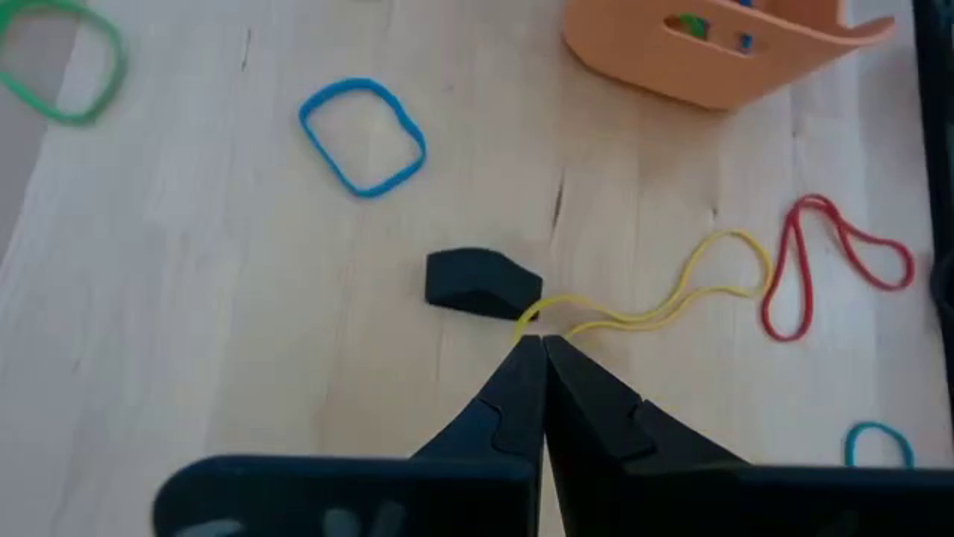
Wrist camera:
The small black block measures 0.03 m across.
The distance from the camera to the small black block is 0.21 m.
Measured from the camera, the small shallow orange plastic bin is 0.22 m away.
In real life, the small black block is about 0.05 m long.
